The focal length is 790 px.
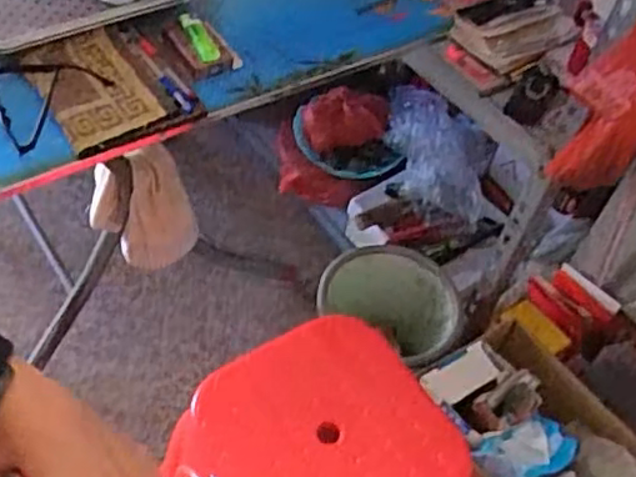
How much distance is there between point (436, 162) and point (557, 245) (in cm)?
27.2

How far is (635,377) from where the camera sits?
49.68 inches

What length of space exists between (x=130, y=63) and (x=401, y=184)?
78.5 cm

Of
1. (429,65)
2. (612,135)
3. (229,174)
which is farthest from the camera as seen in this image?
(229,174)

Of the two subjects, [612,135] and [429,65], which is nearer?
[612,135]

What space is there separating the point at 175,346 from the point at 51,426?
1.10 metres

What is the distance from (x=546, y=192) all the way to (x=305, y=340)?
0.42 m

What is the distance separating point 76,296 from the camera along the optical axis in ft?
4.53

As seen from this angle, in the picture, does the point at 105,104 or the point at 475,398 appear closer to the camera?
the point at 105,104

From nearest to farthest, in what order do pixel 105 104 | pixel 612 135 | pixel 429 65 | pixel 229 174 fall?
pixel 105 104 → pixel 612 135 → pixel 429 65 → pixel 229 174

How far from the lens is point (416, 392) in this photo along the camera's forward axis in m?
0.93

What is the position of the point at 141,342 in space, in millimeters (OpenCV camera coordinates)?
(-335, 199, 1476)

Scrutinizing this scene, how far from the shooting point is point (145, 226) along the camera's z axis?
123.3 cm

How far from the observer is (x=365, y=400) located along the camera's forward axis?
3.024ft

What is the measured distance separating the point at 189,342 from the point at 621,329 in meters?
0.74

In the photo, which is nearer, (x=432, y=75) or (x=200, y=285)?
(x=432, y=75)

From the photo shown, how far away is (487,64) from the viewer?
1.19 meters

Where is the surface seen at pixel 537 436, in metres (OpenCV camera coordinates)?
(0.289, 0.264, 1.107)

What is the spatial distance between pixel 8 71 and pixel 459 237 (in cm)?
92.8

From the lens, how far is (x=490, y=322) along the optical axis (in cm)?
133.5

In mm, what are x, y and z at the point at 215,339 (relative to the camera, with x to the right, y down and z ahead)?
(-197, 193, 1504)

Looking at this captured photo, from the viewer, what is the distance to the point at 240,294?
1.52 m

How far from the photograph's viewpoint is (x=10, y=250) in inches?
60.67
